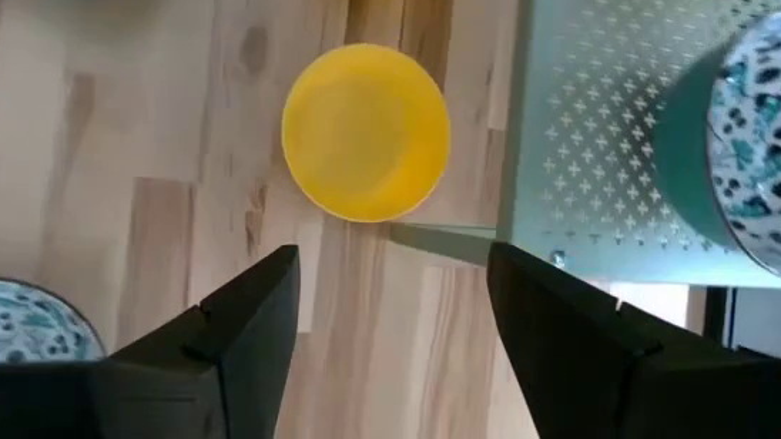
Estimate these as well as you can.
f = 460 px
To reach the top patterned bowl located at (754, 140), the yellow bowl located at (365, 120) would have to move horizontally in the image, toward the right.
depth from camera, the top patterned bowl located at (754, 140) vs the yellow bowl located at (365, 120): closer
